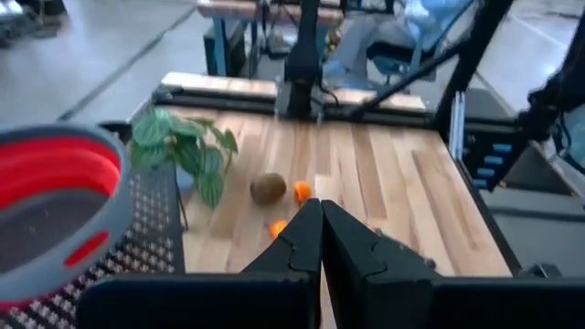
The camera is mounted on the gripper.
| object width the brownish-green oval fruit (cm) | 6.3 |
